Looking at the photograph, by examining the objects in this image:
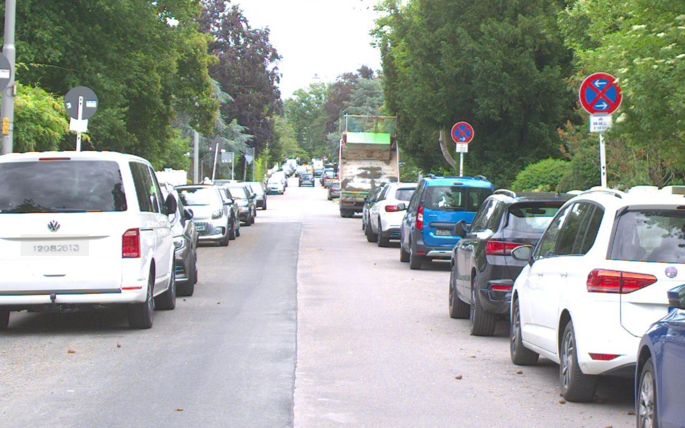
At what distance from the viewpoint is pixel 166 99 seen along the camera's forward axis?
50.6m

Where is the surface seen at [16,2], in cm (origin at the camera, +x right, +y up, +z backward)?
(-686, 441, -3743)

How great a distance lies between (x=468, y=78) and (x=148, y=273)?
39.7m

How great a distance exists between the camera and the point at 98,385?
14.1 metres

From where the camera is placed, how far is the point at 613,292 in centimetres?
1312

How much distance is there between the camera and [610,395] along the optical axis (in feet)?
44.7

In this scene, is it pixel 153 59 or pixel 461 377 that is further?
pixel 153 59

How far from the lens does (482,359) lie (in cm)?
1688

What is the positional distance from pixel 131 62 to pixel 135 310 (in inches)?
878

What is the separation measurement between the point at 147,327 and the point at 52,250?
1.40 metres

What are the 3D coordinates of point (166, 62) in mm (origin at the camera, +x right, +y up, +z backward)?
(-4053, 3442, -40822)

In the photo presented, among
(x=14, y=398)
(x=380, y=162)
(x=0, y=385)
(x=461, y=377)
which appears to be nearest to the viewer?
(x=14, y=398)

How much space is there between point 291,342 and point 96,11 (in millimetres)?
24687

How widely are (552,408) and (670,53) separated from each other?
11.2 meters

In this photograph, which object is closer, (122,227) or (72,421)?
(72,421)

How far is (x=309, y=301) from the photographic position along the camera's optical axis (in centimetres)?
2450

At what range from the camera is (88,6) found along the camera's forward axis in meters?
40.6

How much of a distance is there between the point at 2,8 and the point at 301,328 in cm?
1910

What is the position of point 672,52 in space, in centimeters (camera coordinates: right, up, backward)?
(437, 212, -2345)

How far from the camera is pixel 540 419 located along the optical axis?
12.7 meters

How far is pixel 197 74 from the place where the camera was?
2056 inches

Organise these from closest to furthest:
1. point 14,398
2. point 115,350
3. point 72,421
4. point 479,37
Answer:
point 72,421 < point 14,398 < point 115,350 < point 479,37

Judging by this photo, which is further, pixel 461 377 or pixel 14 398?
pixel 461 377
